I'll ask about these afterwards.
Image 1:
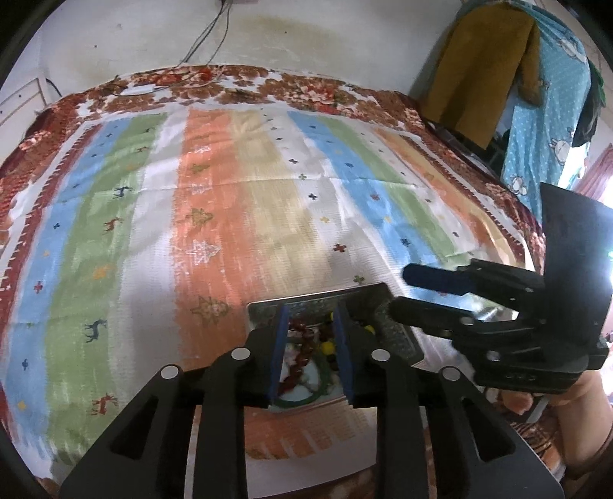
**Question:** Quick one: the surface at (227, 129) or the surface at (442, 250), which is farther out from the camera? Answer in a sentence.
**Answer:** It would be the surface at (227, 129).

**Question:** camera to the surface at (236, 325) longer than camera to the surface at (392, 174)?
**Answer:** no

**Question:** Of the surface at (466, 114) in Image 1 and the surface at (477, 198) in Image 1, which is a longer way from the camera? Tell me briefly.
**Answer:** The surface at (466, 114) in Image 1.

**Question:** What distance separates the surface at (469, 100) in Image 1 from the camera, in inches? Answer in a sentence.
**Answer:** It's 30.7 inches away.

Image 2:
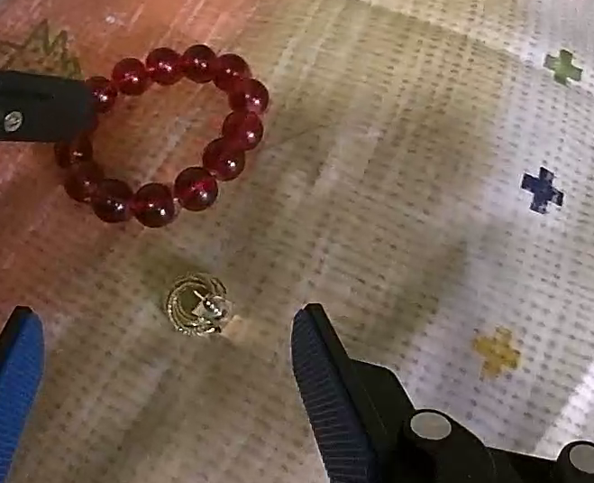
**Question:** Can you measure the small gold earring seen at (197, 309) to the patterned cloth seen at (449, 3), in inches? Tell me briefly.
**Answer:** approx 6.1 inches

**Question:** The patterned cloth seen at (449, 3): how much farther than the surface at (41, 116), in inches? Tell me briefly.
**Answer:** Estimated 3.2 inches.

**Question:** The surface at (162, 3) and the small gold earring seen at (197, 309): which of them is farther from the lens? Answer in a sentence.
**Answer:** The surface at (162, 3), it's more distant.

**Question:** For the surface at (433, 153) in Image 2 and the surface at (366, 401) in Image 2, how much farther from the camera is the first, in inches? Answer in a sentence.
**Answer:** The surface at (433, 153) in Image 2 sits 3.4 inches further back.

